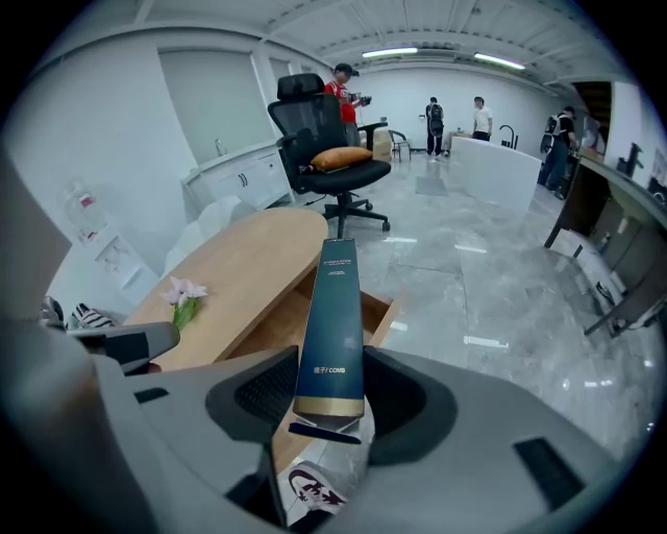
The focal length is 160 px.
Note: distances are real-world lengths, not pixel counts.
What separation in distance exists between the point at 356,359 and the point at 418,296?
677mm

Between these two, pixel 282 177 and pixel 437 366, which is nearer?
pixel 437 366

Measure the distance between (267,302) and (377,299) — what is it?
0.182 meters

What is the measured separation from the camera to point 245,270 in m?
0.302

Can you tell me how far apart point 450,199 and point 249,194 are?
6.355 ft

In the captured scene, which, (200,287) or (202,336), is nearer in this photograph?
(202,336)

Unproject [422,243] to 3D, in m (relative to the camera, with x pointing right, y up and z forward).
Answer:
(0.551, 0.175, 0.892)

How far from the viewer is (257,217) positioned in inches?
20.18

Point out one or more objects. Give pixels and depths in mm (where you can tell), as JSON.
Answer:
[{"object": "black office chair", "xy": [328, 135], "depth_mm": 895}, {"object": "drawer", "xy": [381, 314]}, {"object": "box", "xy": [334, 324], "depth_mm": 105}]

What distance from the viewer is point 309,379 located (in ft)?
0.275

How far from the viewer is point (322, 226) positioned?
1.178ft

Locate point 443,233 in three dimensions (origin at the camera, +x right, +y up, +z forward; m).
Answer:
(0.740, 0.261, 0.921)

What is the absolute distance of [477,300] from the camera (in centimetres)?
56.0

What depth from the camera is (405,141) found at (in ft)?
8.613

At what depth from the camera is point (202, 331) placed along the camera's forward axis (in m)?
0.212

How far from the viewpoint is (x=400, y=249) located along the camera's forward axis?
890 millimetres

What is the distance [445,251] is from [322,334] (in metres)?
0.975

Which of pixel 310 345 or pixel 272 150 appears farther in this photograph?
pixel 272 150
